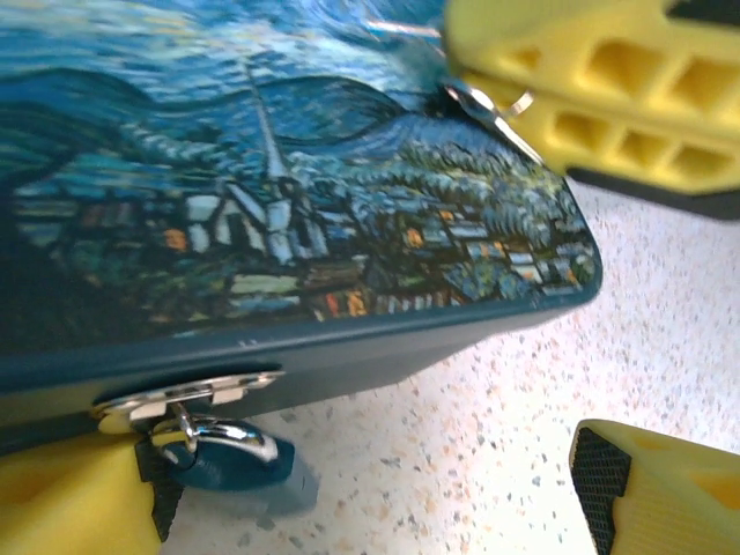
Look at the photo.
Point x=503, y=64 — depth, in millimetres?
79
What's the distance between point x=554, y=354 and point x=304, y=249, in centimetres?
16.2
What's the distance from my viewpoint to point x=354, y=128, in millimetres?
77
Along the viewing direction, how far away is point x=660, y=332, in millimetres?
244
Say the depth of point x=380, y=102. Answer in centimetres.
8.5
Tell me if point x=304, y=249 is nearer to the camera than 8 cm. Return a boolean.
True
